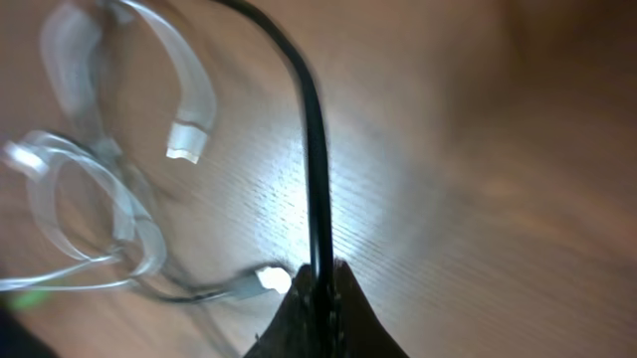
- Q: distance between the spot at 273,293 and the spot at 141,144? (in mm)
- 130 millimetres
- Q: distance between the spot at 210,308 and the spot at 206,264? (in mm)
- 40 millimetres
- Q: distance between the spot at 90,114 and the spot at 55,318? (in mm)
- 250 millimetres
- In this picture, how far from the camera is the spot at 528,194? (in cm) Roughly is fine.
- 14 centimetres
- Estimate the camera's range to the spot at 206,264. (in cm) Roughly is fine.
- 23 centimetres
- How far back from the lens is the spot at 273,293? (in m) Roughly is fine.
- 0.21 metres
